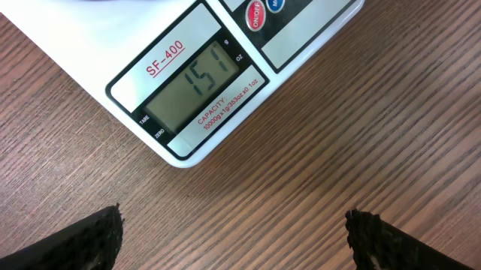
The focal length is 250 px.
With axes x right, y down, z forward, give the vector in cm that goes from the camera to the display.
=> (-1.8, -3.3, 12.9)
